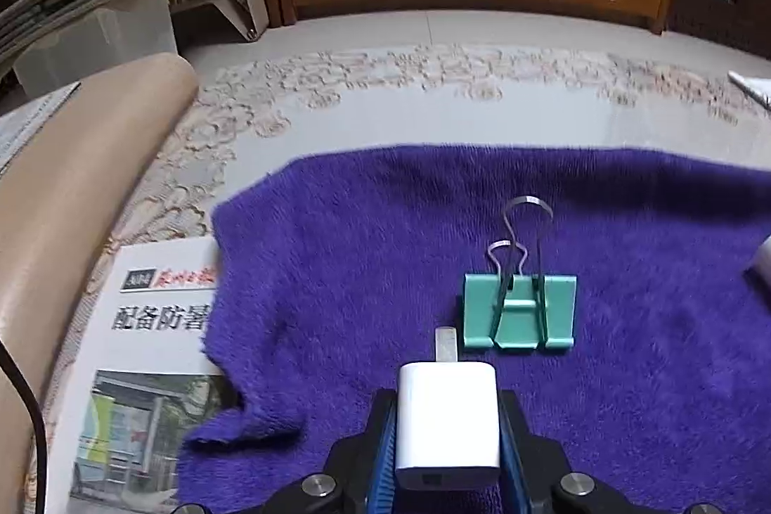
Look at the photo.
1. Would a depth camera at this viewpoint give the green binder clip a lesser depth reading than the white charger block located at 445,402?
no
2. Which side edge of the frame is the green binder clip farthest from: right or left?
left
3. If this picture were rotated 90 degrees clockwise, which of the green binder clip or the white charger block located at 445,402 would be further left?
the white charger block
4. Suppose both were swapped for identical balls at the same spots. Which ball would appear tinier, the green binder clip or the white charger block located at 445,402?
the green binder clip
